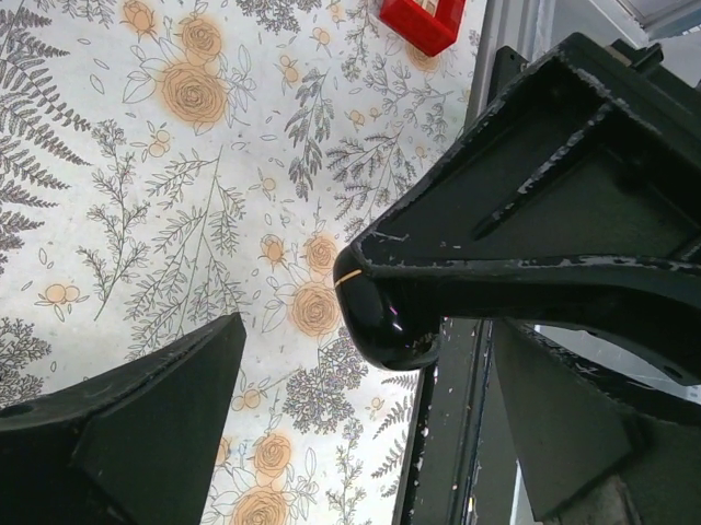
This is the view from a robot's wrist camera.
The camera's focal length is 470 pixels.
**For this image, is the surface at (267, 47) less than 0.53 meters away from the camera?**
Yep

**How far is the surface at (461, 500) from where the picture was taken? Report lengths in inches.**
Approximately 15.9 inches

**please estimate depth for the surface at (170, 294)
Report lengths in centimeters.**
Approximately 30.4 centimeters

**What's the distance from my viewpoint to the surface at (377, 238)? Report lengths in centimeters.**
Approximately 14.2 centimeters

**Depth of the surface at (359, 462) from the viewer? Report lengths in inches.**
Approximately 14.2 inches

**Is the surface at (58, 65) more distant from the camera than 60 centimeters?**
Nope

